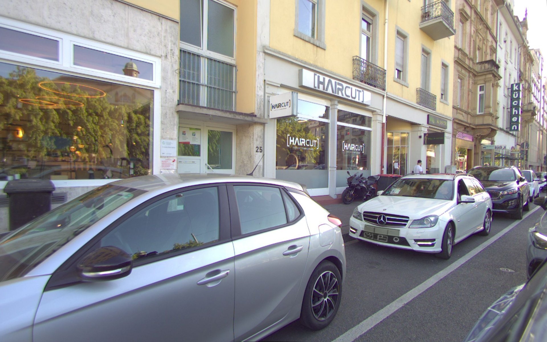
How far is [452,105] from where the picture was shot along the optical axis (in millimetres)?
17911

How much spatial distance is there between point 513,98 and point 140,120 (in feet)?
125

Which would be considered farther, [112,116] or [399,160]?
[399,160]

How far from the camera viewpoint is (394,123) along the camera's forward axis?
15390 millimetres

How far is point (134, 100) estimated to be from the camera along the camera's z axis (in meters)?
7.65

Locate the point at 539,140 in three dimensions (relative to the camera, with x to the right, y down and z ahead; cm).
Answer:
(4373, -420, 4583)

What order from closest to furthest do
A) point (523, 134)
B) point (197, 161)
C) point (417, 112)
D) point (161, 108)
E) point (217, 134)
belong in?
point (161, 108) → point (197, 161) → point (217, 134) → point (417, 112) → point (523, 134)

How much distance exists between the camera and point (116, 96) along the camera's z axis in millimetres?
9273

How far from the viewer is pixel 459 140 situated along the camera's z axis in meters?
18.9

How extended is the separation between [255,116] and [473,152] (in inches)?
820

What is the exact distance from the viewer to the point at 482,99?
69.5ft

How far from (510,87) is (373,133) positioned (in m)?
27.4

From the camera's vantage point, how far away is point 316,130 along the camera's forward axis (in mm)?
10359

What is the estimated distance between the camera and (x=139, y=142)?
7.36m

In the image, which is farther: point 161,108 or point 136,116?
point 136,116

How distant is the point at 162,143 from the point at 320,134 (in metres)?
5.88

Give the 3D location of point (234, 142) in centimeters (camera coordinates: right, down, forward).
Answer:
(-105, -71, 833)

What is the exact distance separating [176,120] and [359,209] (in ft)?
14.2

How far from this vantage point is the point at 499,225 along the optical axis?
25.3ft

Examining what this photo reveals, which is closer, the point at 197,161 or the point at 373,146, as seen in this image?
the point at 197,161

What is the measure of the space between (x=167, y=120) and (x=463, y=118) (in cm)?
1976

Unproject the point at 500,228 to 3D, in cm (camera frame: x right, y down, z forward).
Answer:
(588, 149, 720)

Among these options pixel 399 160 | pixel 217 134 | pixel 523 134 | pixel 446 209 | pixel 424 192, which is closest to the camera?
pixel 446 209
